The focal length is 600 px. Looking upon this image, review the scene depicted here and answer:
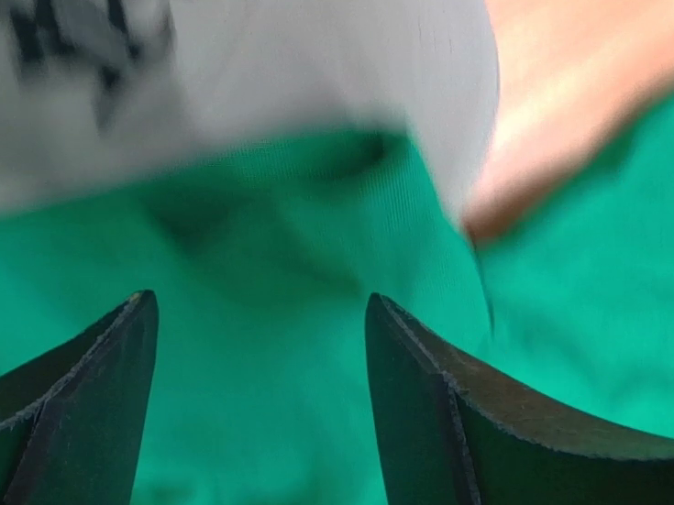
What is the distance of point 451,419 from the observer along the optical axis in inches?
3.40

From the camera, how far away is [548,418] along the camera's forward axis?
8.1cm

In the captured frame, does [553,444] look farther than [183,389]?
No

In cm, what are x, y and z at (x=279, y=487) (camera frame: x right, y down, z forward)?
(-2.1, 8.2, 20.9)

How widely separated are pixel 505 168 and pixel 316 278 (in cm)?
7.1

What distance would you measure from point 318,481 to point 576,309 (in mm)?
109

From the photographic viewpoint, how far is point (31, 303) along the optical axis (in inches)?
6.92

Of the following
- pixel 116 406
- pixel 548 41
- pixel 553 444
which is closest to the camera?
pixel 553 444

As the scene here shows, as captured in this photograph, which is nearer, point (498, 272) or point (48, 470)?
point (48, 470)

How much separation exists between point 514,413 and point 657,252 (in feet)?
0.55

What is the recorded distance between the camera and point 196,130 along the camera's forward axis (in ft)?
0.57

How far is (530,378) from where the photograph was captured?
224 mm

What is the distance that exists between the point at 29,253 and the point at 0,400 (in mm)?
108

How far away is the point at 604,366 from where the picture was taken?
23.2cm

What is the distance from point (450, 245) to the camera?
0.20 meters

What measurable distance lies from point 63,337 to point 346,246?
0.10 metres

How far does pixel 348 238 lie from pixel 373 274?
0.01 meters

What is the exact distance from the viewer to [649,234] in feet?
0.72

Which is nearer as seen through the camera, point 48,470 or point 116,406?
point 48,470

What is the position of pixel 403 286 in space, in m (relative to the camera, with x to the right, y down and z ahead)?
(0.021, 0.011, 0.200)

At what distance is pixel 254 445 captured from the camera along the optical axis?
19.7 cm

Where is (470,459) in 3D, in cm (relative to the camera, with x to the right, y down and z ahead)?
(1.7, 2.6, 7.9)

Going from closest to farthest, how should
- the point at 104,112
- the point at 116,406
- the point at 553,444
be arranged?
the point at 553,444, the point at 116,406, the point at 104,112
